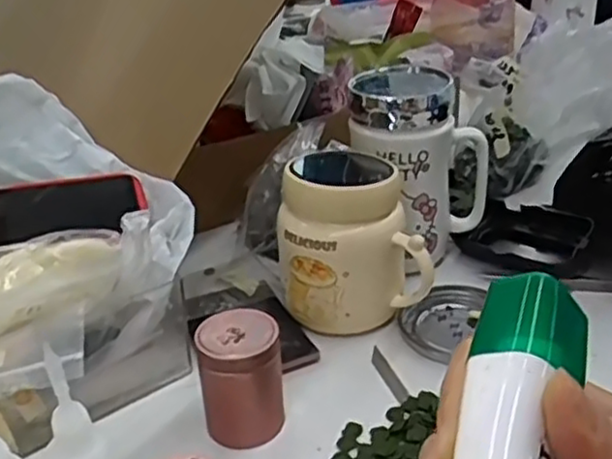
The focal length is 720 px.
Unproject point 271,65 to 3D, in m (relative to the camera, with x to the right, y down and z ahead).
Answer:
(-0.029, -0.142, 0.626)

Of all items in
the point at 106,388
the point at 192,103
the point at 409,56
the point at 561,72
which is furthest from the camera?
the point at 409,56

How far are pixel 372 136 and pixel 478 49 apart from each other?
43.5 cm

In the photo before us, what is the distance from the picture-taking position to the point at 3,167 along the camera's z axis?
49.2 centimetres

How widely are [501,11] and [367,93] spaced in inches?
18.85

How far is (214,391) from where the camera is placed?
0.393 meters

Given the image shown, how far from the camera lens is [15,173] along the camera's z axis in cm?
49.6

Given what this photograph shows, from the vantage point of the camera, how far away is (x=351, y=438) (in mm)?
404

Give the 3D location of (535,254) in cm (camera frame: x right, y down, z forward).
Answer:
(18.7, 2.0, 57.5)

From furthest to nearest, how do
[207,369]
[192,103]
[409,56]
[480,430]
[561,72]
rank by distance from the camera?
[409,56], [561,72], [192,103], [207,369], [480,430]

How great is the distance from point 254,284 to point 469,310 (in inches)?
6.24

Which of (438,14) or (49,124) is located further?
(438,14)

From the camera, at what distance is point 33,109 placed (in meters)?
0.531

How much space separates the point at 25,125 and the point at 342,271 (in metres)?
0.251

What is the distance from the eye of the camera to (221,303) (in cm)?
51.2

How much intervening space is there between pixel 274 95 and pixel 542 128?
28.1 cm

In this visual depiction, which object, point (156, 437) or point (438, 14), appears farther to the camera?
point (438, 14)

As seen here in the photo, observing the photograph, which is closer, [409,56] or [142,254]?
[142,254]

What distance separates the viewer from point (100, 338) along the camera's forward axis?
41.6cm

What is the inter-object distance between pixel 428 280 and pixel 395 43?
0.343 meters

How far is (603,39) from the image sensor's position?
0.589 metres

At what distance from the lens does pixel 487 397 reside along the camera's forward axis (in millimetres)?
181

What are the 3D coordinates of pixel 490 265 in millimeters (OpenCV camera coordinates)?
(144, 28, 551)
